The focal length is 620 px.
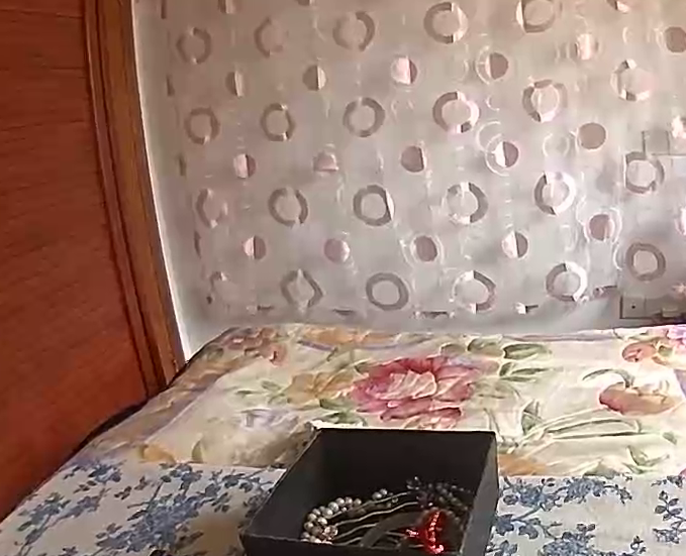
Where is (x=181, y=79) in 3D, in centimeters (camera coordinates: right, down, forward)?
(-65.3, -79.9, 233.7)

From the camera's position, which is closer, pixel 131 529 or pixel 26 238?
pixel 131 529

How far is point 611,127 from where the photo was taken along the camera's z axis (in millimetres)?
1944

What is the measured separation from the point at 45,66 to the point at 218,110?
1.151m

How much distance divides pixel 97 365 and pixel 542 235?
59.43 inches

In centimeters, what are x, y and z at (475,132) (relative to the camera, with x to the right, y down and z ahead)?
(44.1, -51.2, 208.9)

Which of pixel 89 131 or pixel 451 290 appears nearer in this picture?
pixel 89 131

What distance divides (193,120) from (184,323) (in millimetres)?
840

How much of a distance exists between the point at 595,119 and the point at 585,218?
354 millimetres

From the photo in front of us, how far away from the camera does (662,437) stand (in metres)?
0.923

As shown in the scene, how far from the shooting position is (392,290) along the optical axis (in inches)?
90.91

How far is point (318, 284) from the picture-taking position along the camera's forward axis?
238.6 cm

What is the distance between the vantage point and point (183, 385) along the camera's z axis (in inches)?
54.93

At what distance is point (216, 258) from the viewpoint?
97.83 inches

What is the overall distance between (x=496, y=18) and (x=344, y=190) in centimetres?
82.0

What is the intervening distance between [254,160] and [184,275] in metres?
0.568

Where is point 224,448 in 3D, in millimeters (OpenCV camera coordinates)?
(-226, 310, 1120)

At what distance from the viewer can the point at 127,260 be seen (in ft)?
4.863

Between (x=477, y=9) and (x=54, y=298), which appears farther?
(x=477, y=9)

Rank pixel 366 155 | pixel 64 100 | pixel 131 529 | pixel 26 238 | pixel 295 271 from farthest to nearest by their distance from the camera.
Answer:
pixel 295 271 > pixel 366 155 > pixel 64 100 > pixel 26 238 > pixel 131 529

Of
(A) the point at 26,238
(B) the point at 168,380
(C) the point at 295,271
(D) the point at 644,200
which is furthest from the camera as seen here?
(C) the point at 295,271

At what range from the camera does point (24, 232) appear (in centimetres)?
115.5

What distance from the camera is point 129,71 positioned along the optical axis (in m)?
2.290
